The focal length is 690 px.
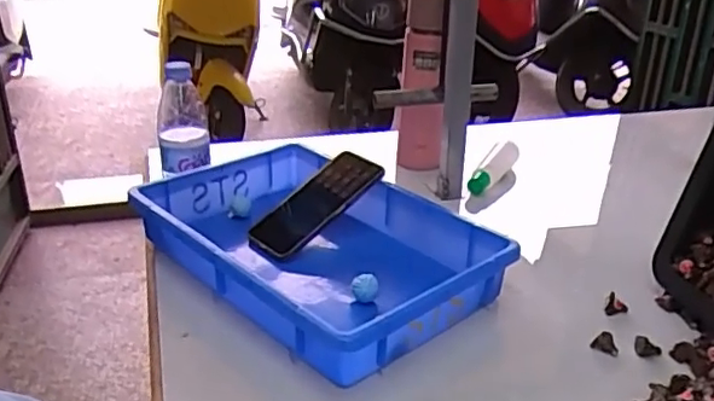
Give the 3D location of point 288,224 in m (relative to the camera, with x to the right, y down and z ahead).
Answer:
(-0.076, 0.026, 0.760)

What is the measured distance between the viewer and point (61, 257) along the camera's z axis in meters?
2.074

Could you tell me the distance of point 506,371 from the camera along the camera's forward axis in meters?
0.623

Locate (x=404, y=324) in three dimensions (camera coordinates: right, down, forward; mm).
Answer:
(39, 103, 573)

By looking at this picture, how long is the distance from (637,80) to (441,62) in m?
2.105

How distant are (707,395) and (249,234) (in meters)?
0.471

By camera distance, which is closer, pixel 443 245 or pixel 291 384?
pixel 291 384

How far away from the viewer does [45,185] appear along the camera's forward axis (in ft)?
7.972

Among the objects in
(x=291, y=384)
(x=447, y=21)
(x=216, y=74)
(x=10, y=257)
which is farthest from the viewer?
(x=216, y=74)

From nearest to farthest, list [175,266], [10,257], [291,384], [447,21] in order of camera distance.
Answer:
[291,384], [175,266], [447,21], [10,257]

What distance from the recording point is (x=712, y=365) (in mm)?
581

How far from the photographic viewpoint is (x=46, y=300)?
6.167 ft

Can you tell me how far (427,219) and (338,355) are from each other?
0.242m

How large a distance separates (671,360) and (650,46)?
2.173 meters

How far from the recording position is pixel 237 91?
2.429 meters

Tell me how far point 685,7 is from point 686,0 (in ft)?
0.076

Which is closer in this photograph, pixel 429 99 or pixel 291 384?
pixel 291 384

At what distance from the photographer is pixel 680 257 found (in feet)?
2.185

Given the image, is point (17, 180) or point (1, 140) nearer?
point (1, 140)

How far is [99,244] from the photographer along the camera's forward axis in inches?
84.43

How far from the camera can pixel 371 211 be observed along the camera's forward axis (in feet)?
2.633

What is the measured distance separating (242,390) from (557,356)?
0.947 ft

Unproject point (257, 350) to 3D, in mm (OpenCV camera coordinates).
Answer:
(-90, 136, 622)
